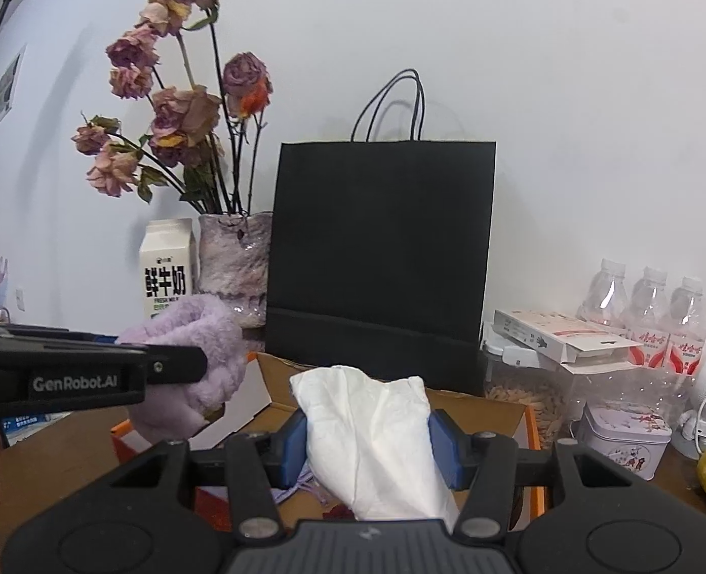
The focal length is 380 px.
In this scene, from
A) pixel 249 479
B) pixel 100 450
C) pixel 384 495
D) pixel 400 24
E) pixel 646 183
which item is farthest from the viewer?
pixel 400 24

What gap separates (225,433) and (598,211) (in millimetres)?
516

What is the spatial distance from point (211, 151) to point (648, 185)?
21.49 inches

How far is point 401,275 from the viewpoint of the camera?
38.6 centimetres

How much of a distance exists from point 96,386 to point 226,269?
1.210ft

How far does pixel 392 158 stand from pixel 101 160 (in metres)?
0.36

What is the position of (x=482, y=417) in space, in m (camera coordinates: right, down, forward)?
(0.135, 0.134, 0.356)

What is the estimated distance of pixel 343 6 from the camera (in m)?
0.47

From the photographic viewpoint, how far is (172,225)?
479mm

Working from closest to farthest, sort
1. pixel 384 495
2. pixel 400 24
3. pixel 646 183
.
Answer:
pixel 384 495, pixel 646 183, pixel 400 24

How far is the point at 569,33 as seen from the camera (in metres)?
0.36

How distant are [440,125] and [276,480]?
47.1 cm

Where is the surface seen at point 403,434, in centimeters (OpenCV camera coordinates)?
(1.8, 5.2, 12.5)

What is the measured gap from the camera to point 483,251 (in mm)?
342

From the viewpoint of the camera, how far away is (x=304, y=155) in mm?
417

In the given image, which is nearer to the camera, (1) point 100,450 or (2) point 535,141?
(1) point 100,450

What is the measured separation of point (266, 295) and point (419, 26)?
16.98 inches

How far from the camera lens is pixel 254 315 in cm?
46.7

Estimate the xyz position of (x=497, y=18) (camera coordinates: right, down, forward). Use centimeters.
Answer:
(18.9, -37.8, 39.4)

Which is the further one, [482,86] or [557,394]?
[482,86]

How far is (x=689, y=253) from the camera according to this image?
1.129 feet

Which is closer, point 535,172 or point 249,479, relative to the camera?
point 249,479

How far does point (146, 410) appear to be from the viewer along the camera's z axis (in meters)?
0.16
